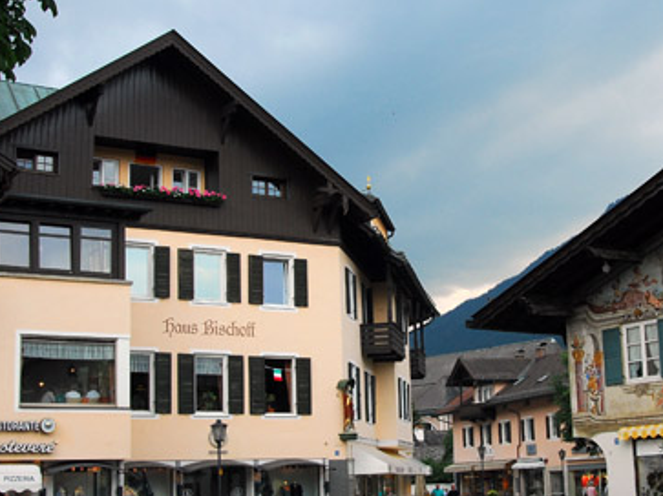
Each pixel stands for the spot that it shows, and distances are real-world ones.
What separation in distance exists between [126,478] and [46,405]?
4.61 metres

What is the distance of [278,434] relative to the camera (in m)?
36.9

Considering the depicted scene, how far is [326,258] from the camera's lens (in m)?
38.6

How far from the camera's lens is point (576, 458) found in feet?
236

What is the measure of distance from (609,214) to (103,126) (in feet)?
52.4

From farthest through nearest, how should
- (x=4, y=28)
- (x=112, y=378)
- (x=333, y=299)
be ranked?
(x=333, y=299) → (x=112, y=378) → (x=4, y=28)

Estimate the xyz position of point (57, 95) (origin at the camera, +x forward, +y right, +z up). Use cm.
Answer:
(3446, -772, 430)

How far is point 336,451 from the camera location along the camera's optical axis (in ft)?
124

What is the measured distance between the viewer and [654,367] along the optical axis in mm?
27058

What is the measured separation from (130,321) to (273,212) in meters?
6.26

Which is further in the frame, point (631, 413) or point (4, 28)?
point (631, 413)

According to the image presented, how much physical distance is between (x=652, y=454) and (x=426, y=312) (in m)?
27.5

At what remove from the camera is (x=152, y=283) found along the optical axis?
3572 centimetres

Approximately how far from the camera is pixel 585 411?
2892 centimetres

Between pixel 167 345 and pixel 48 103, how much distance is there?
773 cm

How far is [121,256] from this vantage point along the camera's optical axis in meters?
32.8

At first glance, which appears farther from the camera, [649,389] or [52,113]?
[52,113]

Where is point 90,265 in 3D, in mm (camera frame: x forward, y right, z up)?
(32624, -6454, -468)

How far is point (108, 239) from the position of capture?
108 ft

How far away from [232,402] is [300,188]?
23.6ft

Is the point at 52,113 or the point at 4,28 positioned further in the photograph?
the point at 52,113

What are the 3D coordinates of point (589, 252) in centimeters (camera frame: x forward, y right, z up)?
(2744, 592, -10)

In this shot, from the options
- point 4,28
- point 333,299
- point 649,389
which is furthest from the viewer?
point 333,299
